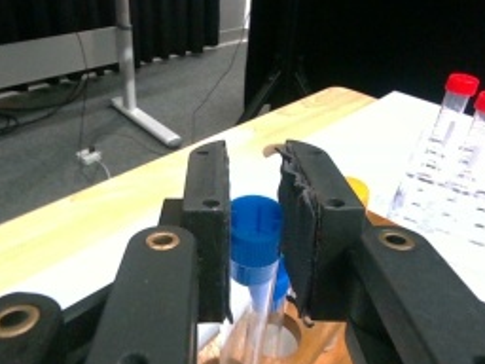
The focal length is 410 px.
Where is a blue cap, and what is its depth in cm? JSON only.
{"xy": [256, 217], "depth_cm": 9.0}
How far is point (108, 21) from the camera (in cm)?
204.4
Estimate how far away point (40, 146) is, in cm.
163.3
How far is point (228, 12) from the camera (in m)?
2.71
